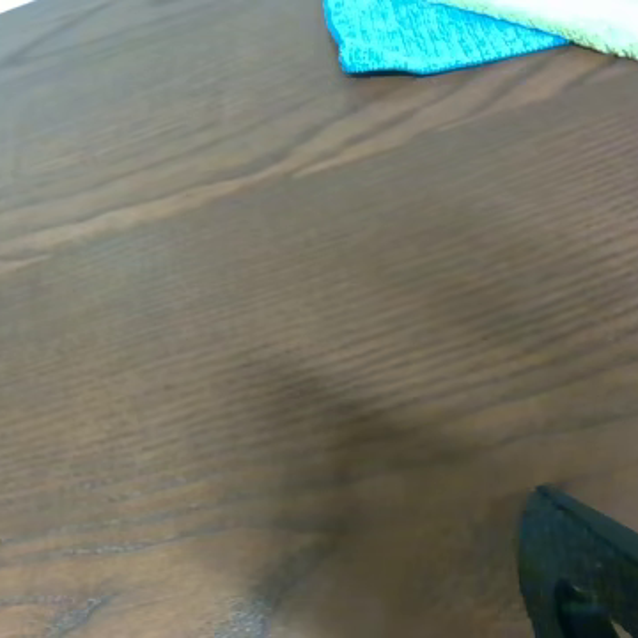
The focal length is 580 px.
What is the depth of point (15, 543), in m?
0.224
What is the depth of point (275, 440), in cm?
21.9
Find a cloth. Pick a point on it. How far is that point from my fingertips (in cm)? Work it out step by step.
Where the fingertips would meet: pixel (236, 527), depth ≈ 9.5 cm
Cloth: pixel (413, 36), depth ≈ 33.1 cm
Ahead = object depth - fingertip depth = 33.1 - 9.5 = 23.6 cm
Right of the fingertips ≈ 10.2 cm
Down from the fingertips ≈ -19.7 cm
Distance = sqrt(ahead^2 + right^2 + down^2) = sqrt(23.6^2 + 10.2^2 + (-19.7)^2) = 32.4 cm
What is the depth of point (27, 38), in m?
0.482
